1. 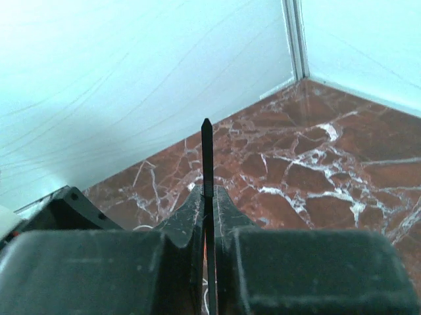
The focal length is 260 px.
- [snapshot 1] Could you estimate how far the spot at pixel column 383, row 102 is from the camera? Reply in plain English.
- It's 50.9 centimetres away.
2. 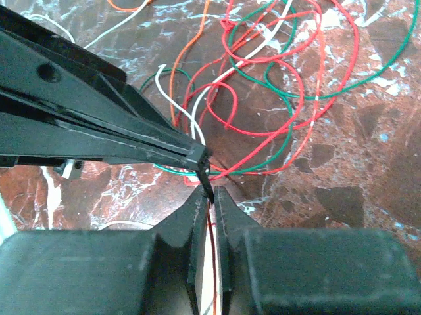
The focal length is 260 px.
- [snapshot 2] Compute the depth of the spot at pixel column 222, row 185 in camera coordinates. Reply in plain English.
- The depth is 18.5 centimetres.
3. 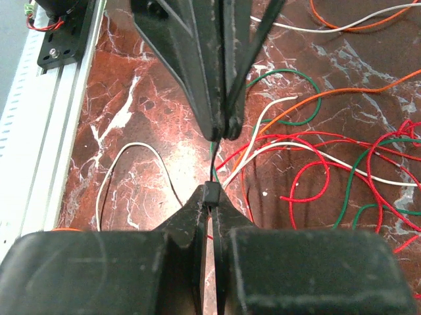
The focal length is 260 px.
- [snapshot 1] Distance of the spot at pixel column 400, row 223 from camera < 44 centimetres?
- yes
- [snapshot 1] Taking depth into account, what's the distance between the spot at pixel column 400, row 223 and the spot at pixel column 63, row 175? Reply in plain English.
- My estimate is 70.4 centimetres.
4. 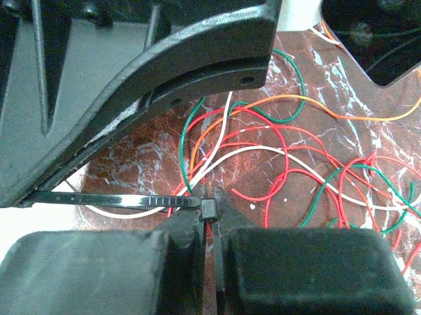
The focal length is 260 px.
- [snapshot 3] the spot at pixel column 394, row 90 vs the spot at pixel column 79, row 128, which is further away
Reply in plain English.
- The spot at pixel column 79, row 128, I'd say.
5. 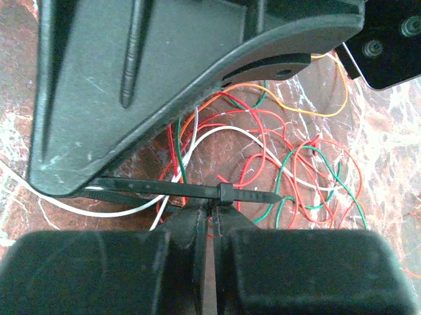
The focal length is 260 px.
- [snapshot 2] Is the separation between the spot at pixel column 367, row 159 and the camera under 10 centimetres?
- no
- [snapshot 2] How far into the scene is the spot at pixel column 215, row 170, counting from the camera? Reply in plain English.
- Looks like 19.0 centimetres.
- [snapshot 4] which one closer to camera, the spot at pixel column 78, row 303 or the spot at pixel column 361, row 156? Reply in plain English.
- Should be the spot at pixel column 78, row 303.
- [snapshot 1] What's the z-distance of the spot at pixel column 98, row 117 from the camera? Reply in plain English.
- Somewhere near 61.6 centimetres.
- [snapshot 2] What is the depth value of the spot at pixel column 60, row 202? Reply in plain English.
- About 25.6 centimetres.
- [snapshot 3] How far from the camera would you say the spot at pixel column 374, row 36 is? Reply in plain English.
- Its depth is about 20.8 centimetres.
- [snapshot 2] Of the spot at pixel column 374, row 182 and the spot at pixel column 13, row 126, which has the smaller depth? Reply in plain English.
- The spot at pixel column 13, row 126.
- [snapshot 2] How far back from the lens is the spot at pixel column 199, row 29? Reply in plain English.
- Estimated at 22.9 centimetres.
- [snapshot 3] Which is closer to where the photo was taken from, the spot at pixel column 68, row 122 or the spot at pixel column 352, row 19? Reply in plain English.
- The spot at pixel column 352, row 19 is closest.
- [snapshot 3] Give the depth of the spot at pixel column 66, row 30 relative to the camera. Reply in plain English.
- That's 34.0 centimetres.
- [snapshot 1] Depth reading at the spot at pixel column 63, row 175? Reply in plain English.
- 65.7 centimetres from the camera.
